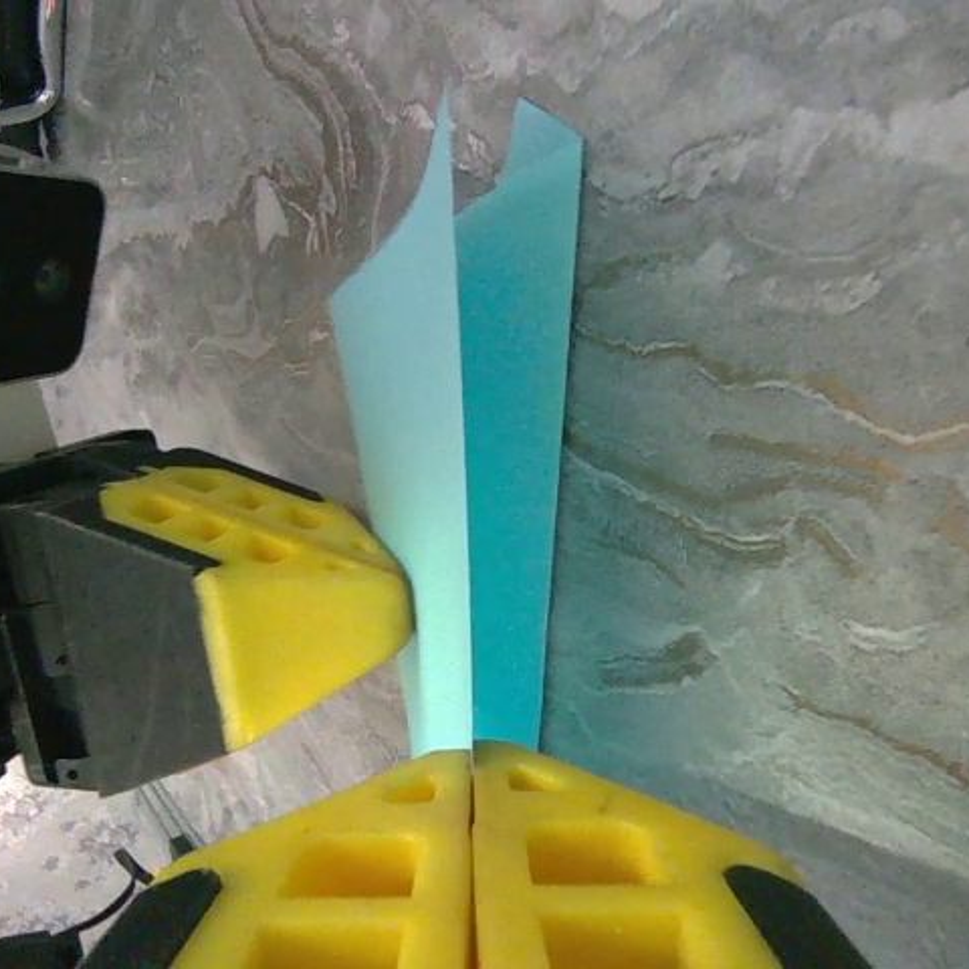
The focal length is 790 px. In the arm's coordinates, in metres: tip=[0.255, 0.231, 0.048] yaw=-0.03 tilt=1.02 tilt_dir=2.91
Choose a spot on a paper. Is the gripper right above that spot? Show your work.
Paper: at (451, 324)
Spot straight below the gripper: (677, 699)
Offset right in the picture ≈ -0.040 m
Offset up in the picture ≈ 0.051 m
Picture right, in the arm's axes = (cos(yaw), sin(yaw)) = (cos(-0.03), sin(-0.03)) = (1.000, -0.030)
Picture up, in the arm's axes = (-sin(yaw), cos(yaw)) = (0.030, 1.000)
Move = offset right × picture right + offset up × picture up = -0.040 × (1.000, -0.030) + 0.051 × (0.030, 1.000) = (-0.038, 0.052) m
Target = tip + move = (0.255, 0.231) + (-0.038, 0.052) = (0.217, 0.283) m
Length of the move = √((-0.038)² + 0.052²) = 0.064 m
Lined up (within 0.02 m)? 0.064 ≥ 0.02, so no
